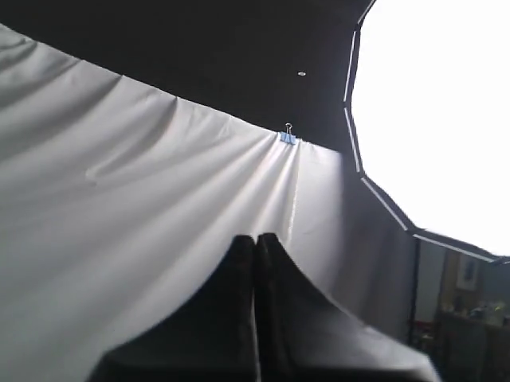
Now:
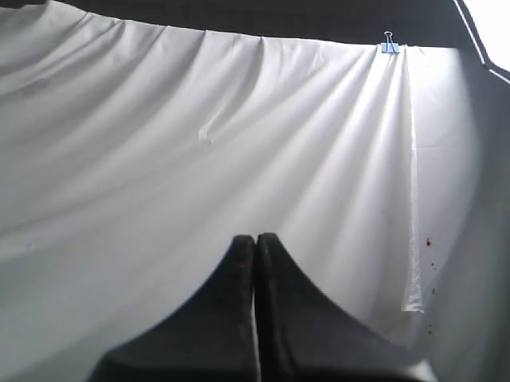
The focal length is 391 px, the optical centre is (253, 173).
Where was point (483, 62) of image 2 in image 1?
[358, 170]
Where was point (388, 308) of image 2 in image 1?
out of view
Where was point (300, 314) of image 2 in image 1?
on the gripper
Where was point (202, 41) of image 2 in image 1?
[116, 85]
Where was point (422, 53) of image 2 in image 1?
[313, 150]
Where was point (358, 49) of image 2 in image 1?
[261, 132]
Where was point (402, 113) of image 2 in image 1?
[286, 198]
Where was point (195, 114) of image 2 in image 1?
[89, 152]
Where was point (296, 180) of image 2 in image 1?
[178, 240]
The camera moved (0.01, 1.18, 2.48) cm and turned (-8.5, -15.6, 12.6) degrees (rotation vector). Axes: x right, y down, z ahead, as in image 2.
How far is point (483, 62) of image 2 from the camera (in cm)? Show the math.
Same point in image 1: (358, 170)
Lens distortion: small
Without the rotation = (358, 170) rotated by (8.5, 15.6, -12.6) degrees = (476, 69)
Disparity in x = 476 − 483 = -7 px, too small to triangulate
Depth ≈ 117.1 cm
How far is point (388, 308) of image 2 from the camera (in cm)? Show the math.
Same point in image 1: out of view, so can't triangulate
Depth ≈ 105.7 cm
